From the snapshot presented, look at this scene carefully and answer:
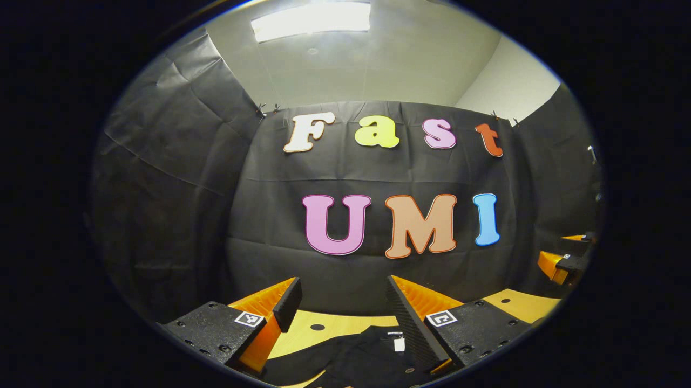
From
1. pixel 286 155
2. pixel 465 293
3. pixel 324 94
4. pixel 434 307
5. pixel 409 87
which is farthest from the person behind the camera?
pixel 324 94

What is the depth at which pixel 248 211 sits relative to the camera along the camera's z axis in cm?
76.5

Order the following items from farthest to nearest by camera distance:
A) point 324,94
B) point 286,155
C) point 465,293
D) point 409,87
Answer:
point 324,94 → point 409,87 → point 286,155 → point 465,293

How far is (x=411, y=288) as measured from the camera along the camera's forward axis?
0.11 meters

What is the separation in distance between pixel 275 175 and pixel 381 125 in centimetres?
63.6

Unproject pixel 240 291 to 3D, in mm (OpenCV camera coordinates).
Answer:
(-524, 540, 605)

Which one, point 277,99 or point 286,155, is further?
point 277,99

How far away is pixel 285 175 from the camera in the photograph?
0.82 metres

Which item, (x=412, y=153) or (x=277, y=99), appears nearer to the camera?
(x=412, y=153)

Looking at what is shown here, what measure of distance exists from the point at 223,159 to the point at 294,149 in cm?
39.4

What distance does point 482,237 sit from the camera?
1.897 ft

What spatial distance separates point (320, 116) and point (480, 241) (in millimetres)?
1160

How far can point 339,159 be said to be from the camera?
0.81 m

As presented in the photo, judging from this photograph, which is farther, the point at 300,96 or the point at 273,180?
the point at 300,96

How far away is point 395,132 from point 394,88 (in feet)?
4.96

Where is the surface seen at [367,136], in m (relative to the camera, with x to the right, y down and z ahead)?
(0.116, -0.351, 0.823)

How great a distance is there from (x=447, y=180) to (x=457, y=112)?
22.75 inches

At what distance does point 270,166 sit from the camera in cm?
85.3

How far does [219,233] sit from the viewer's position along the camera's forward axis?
64.3cm

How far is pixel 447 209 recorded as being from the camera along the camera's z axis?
647 millimetres

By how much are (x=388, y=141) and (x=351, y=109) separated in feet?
1.20

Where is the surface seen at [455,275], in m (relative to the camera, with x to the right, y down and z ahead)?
(0.500, 0.411, 0.578)

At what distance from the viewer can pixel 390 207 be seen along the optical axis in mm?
684
